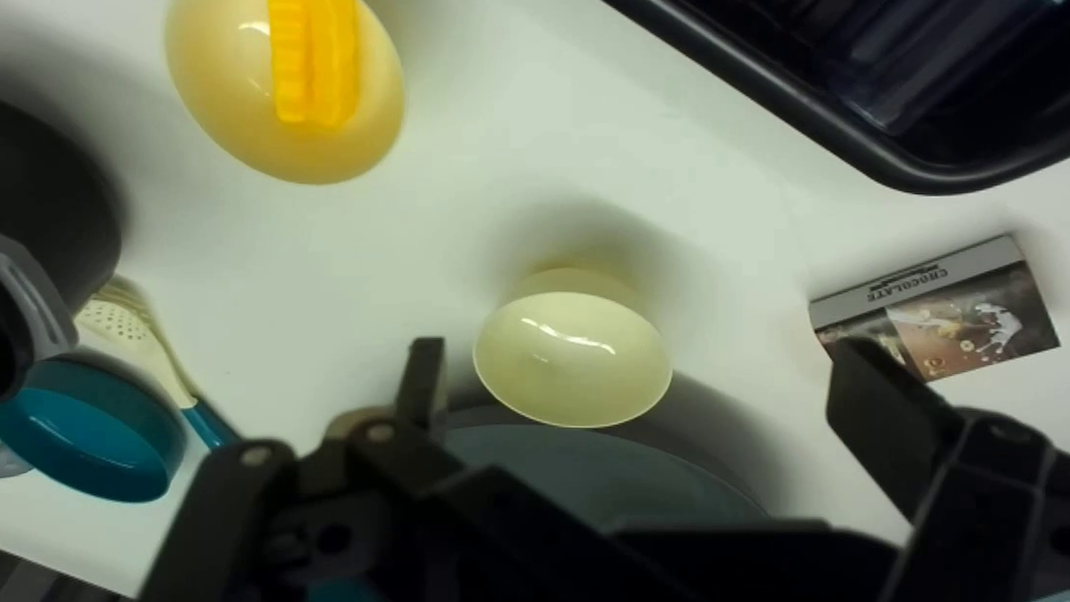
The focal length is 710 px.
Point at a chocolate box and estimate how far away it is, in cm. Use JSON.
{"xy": [960, 307], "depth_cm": 25.1}
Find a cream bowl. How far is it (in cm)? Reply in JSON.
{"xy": [213, 83], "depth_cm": 25.2}
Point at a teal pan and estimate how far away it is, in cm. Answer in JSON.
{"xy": [91, 428], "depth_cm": 46.7}
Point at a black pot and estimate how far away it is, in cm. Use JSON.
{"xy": [19, 181], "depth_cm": 28.0}
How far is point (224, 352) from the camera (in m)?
0.396
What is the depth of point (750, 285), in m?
0.303
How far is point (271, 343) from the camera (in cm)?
38.4
